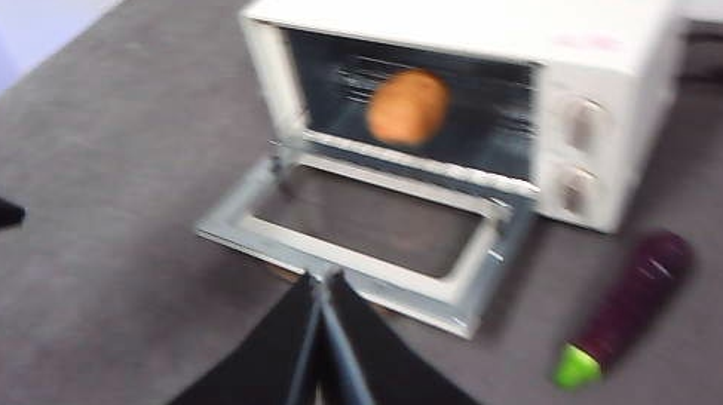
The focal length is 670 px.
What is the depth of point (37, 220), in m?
0.786
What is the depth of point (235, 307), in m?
0.642
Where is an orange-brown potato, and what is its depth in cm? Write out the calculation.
Pixel: (409, 104)
Edges: (368, 107), (447, 107)
Size in the image = 447 - 368 = 79 px
Actual size ≈ 7.4 cm
Depth = focal length * actual size / size in the image = 670 * 7.4 / 79 = 62.8 cm
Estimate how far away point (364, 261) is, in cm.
60.8
